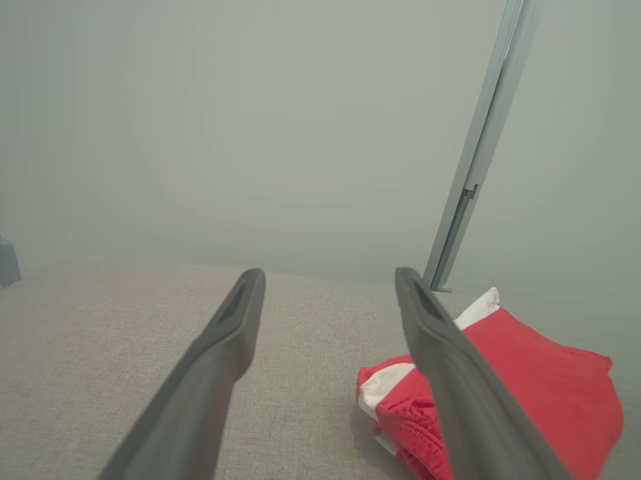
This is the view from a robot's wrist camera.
Query: Where along the depth axis is the point at (77, 355), counting from the camera? Measure in metres. Number only.
Result: 0.271
Query: What's the range from the camera to the point at (1, 220)? Measure in metres. Number only.
Result: 0.687
Query: Say the depth of the point at (451, 66). Measure in metres. Number only.
Result: 0.630
